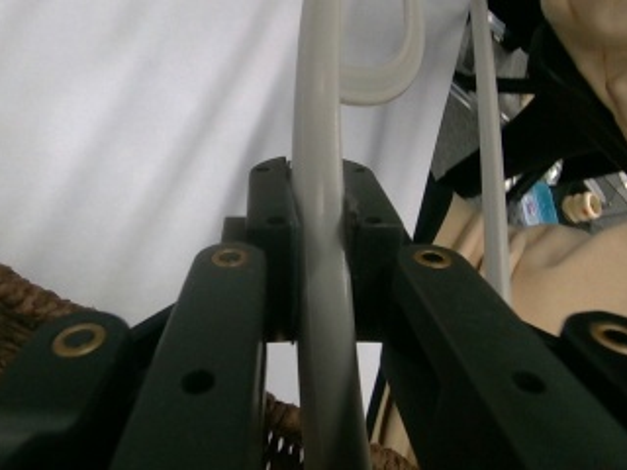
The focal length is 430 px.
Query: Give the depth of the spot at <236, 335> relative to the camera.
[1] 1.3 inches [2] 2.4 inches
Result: 2
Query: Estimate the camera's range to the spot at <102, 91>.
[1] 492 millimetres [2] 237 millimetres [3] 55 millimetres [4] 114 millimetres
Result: 2
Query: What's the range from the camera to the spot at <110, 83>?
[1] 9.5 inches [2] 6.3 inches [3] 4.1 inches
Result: 1
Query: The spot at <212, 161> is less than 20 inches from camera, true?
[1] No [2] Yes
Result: 2
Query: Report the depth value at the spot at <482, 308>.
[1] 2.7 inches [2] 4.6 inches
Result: 1
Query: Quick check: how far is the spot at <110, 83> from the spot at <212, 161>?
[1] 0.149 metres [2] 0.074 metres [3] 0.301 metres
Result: 2
